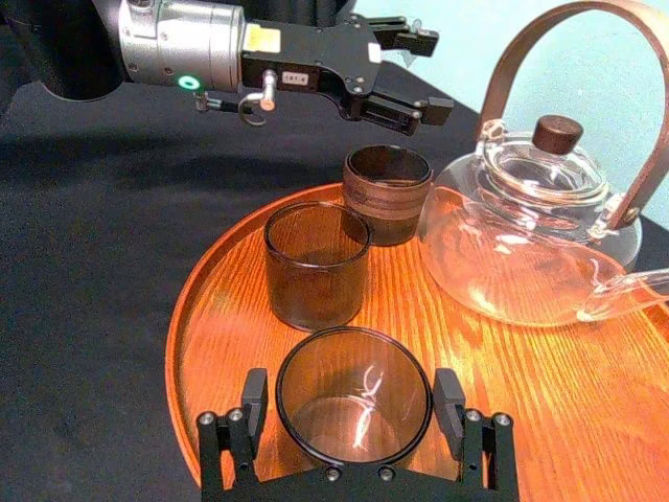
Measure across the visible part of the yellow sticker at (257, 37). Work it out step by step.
Physical size ≈ 2.5 cm
Opposite edges: (244, 36), (280, 39)
Size in pixels = √((280 − 244)² + (39 − 36)²) = 36 px
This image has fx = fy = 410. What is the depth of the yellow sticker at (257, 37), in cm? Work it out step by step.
Distance = focal length × physical size ÷ size in pixels = 410 × 2.5 ÷ 36 = 28.5 cm
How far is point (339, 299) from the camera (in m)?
0.261
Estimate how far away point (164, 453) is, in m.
0.210
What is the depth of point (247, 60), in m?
0.291
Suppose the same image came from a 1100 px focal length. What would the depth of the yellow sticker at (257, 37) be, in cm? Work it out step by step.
Distance = focal length × physical size ÷ size in pixels = 1100 × 2.5 ÷ 36 = 76.4 cm
